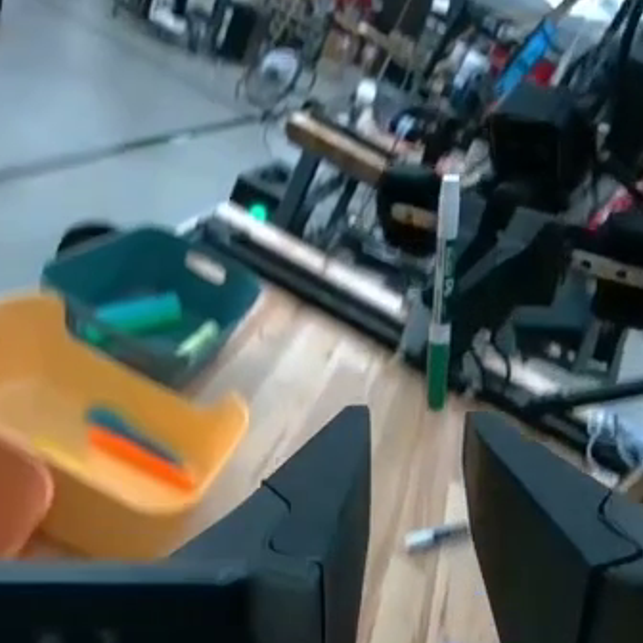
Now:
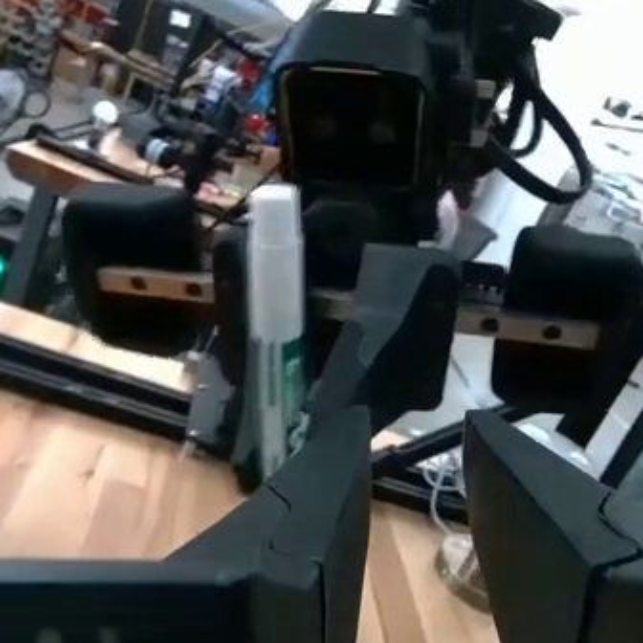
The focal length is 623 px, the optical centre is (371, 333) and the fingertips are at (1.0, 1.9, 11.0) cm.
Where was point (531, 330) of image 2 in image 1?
[609, 271]
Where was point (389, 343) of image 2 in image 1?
[513, 257]
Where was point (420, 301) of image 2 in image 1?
[538, 241]
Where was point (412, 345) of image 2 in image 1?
[531, 264]
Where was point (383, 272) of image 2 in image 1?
[520, 222]
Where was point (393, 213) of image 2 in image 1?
[543, 193]
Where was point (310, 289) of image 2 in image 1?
[489, 229]
